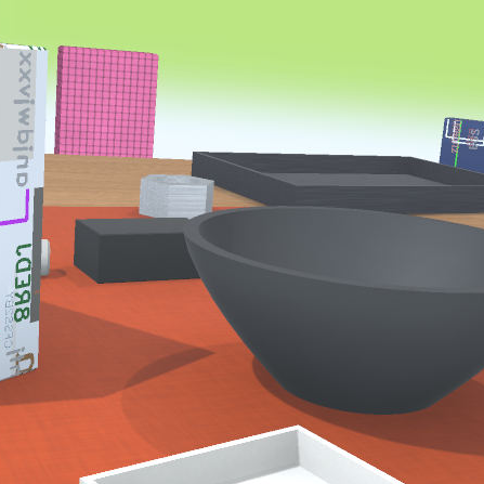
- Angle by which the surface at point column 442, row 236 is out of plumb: 19 degrees
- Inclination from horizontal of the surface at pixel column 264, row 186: 90 degrees
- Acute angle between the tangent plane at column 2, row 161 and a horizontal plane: 90 degrees
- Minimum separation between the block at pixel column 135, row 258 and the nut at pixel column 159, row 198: 9.5 centimeters
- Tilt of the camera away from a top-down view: 78 degrees
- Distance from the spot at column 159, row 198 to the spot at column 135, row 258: 14.3 centimeters
